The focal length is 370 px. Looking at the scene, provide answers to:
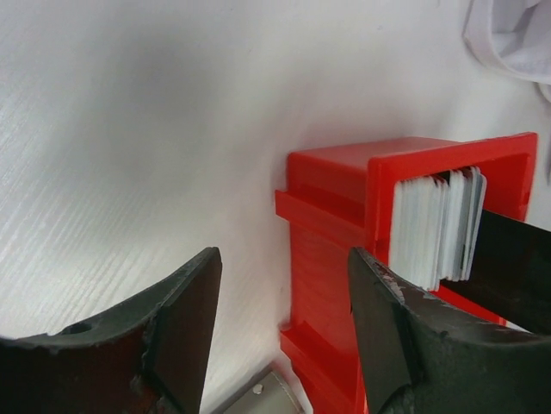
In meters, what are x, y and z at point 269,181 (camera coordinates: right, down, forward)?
(-0.003, -0.014, 0.201)

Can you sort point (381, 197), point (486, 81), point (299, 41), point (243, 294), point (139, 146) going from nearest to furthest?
point (381, 197), point (139, 146), point (299, 41), point (243, 294), point (486, 81)

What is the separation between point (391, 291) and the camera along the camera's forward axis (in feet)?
0.31

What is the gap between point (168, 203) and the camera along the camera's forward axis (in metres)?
0.18

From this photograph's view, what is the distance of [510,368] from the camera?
0.04m

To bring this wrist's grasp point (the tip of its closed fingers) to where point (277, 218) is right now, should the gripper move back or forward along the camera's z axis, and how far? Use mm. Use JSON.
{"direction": "forward", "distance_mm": 61}

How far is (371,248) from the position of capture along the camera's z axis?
14.2 cm

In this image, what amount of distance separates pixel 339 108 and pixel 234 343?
0.489 feet

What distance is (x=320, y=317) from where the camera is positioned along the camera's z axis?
0.655 feet

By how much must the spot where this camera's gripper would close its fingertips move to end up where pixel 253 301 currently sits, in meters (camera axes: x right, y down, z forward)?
(-0.016, 0.036, 0.067)

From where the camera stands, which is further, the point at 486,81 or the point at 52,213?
the point at 486,81

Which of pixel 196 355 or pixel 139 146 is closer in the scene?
pixel 196 355

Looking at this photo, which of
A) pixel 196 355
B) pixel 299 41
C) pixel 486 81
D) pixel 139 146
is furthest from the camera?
pixel 486 81

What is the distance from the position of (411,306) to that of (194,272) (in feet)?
0.20

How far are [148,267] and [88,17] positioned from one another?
10.8 cm

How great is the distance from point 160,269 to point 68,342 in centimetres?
12.7

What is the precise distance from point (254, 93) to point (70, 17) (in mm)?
81

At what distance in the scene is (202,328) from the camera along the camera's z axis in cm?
11.6

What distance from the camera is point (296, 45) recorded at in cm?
18.9

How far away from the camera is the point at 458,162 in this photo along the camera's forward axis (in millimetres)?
157

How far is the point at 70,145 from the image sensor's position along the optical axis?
0.493 ft

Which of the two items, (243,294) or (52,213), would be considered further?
(243,294)

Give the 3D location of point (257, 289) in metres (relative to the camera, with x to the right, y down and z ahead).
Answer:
(-0.010, 0.048, 0.216)

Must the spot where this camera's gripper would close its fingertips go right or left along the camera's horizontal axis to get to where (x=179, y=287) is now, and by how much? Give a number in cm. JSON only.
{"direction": "left", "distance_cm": 2.9}

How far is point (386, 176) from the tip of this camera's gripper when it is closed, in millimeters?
50

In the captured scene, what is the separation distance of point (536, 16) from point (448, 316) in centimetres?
26.8

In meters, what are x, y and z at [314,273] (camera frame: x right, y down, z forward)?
(0.021, 0.036, 0.198)
